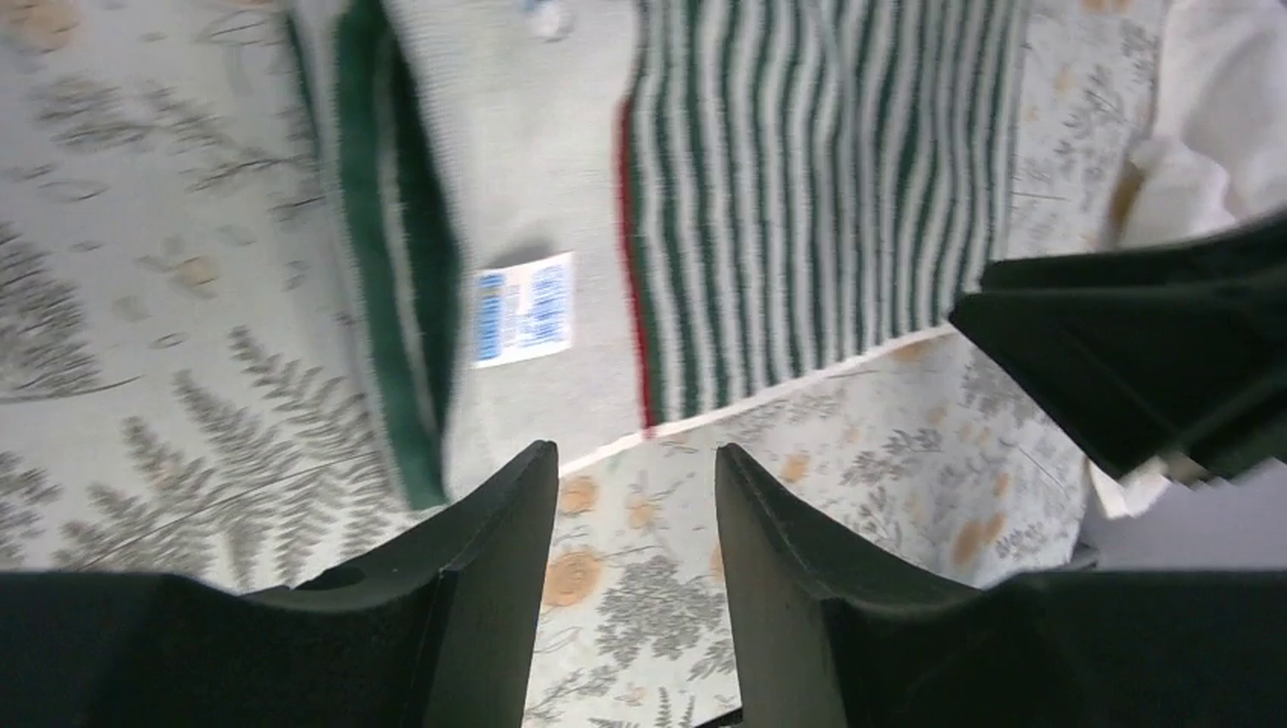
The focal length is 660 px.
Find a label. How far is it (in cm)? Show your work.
Pixel: (524, 291)
Edge pixels: (522, 264), (524, 359)
Span in the image = √((524 − 522)² + (359 − 264)²) = 95 px
Real span ≈ 3.2 cm
Distance = focal length × real span ÷ span in the image = 660 × 3.2 ÷ 95 = 22.2 cm
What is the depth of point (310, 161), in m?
0.191
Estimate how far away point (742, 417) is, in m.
0.330
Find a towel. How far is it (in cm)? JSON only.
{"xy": [735, 170], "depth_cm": 27.6}
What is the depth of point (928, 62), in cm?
34.1
